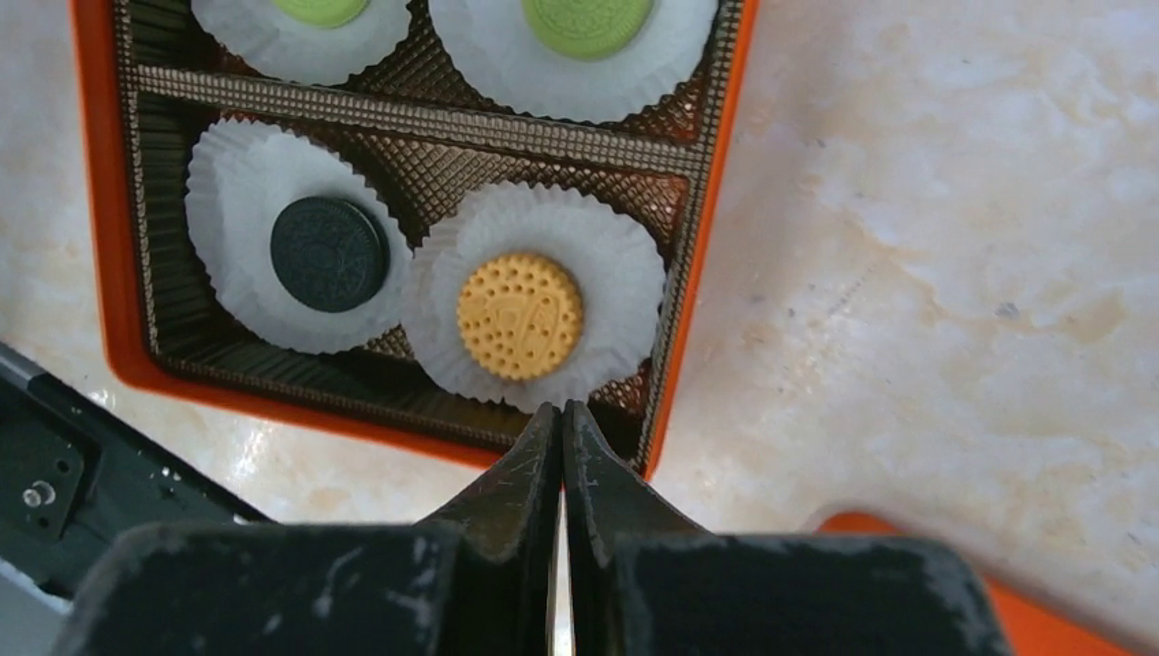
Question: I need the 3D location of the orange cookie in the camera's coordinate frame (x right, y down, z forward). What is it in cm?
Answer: [-2.1, -1.0, 21.4]

